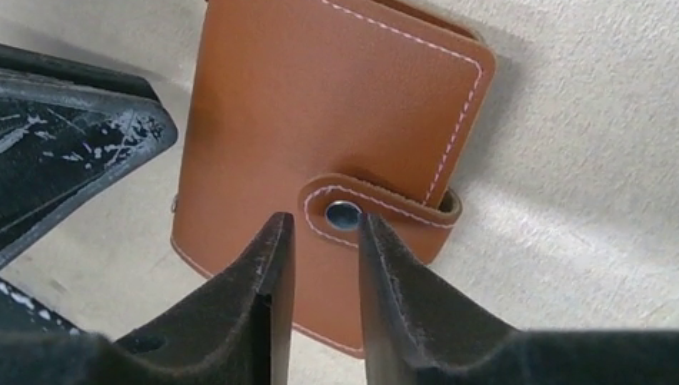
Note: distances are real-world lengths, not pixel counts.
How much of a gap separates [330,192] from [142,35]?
8.3cm

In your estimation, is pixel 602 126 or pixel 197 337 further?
pixel 602 126

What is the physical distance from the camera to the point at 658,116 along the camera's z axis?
0.141m

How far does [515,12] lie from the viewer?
0.143m

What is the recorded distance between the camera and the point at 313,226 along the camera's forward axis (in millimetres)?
170

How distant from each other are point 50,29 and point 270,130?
0.315 feet

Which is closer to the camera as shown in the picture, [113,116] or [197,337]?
[197,337]

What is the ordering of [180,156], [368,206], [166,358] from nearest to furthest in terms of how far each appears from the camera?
[166,358]
[368,206]
[180,156]

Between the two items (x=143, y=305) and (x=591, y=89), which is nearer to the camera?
(x=591, y=89)

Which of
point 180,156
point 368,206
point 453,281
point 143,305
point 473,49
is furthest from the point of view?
point 143,305

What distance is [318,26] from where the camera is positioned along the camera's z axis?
0.499 ft

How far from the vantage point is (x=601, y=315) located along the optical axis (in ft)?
0.559

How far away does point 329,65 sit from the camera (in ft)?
0.509

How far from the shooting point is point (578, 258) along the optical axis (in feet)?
0.543

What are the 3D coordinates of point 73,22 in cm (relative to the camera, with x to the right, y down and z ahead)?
(-8.8, -5.6, 20.2)

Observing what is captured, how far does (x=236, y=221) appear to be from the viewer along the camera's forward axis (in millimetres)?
189

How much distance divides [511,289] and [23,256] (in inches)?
8.52

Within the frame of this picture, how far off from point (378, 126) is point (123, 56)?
9.5cm

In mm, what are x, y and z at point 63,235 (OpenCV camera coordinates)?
(-115, 18, 258)

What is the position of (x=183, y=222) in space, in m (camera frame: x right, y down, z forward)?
(-0.050, 0.009, 0.199)

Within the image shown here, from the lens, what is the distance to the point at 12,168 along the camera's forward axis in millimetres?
147

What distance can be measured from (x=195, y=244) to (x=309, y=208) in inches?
2.09

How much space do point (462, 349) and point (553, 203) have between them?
99 millimetres
